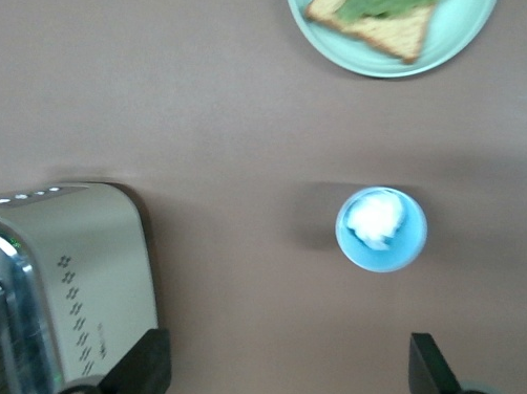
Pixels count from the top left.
Is the white tissue to the right or left of the gripper in the image?
1. left
2. right
2
Is the sky-blue cup inside the sphere of radius 0.15 metres centered on the gripper fingertips?
1. Yes
2. No
2
For the gripper to move toward the white tissue, is the correct image-space direction up or down?
1. down
2. up
2
